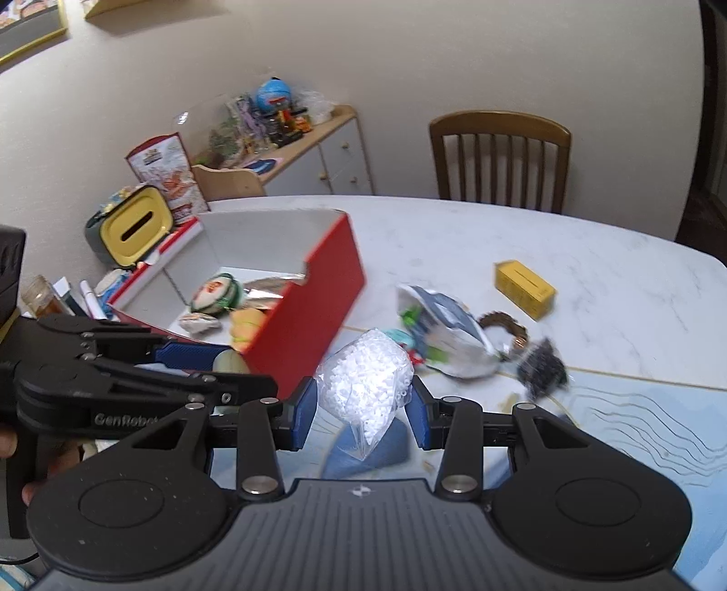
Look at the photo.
Need to know the nearer one: the spot at pixel x=611, y=428 or the spot at pixel x=271, y=225. -> The spot at pixel x=611, y=428 is nearer.
is the spot at pixel x=342, y=272 nearer to camera compared to the spot at pixel x=363, y=186
Reply YES or NO. -> YES
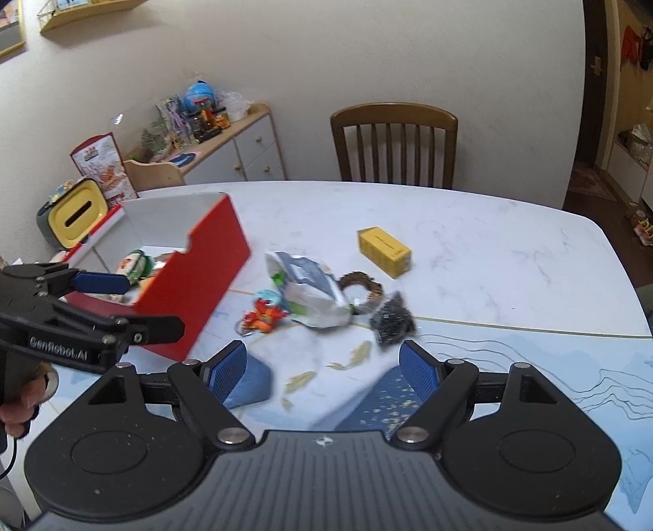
Need to know the nearer one: the spot at pixel x=278, y=159 or the spot at pixel x=393, y=464. -> The spot at pixel x=393, y=464 is nearer.
is the spot at pixel x=330, y=496 nearer to camera compared to the spot at pixel x=163, y=148
Reply YES or NO. -> YES
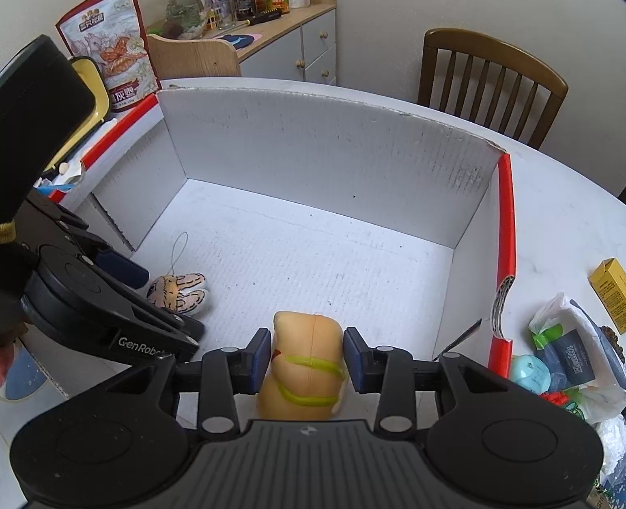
Need to know the nearer one: the spot at pixel x=482, y=41 or the spot at pixel x=274, y=261. -> The spot at pixel x=274, y=261 is nearer.
is the spot at pixel x=387, y=92 nearer to camera compared to the spot at pixel x=252, y=267
Reply YES or NO. -> NO
